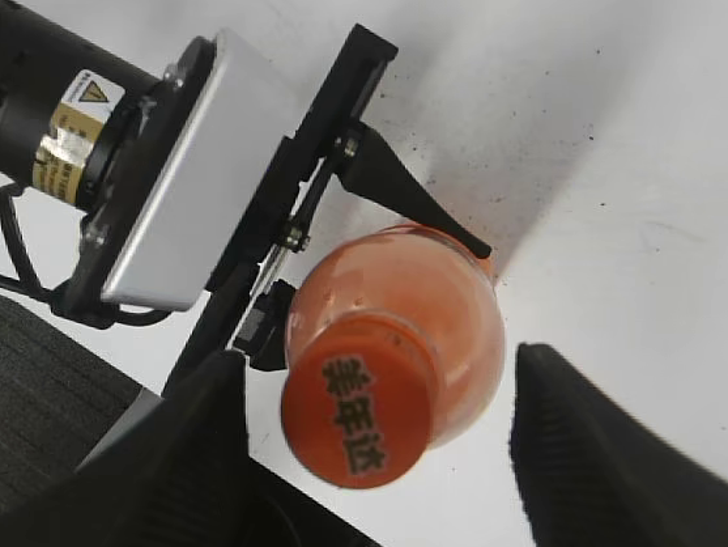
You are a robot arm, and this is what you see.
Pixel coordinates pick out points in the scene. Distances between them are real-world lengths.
what is distance between pixel x=209, y=160 and pixel x=299, y=55
Estimated: 0.220 metres.
what is distance between pixel x=204, y=60 and pixel x=519, y=415
Estimated: 0.110 metres.
what is distance between pixel x=490, y=35 and pixel x=596, y=531
Estimated: 0.307 metres.
Which object lies further away from the lens, pixel x=490, y=35 or pixel x=519, y=415?
Pixel x=490, y=35 is the more distant one.
depth of pixel x=596, y=531
Pixel x=596, y=531 sits about 0.078 metres away.
Pixel x=472, y=395 or pixel x=299, y=55, farther from camera?
That would be pixel x=299, y=55.
Depth to pixel x=209, y=160, please.
Roughly 0.159 metres.
For this image, determine the depth of pixel x=204, y=60.
It's 0.156 metres away.
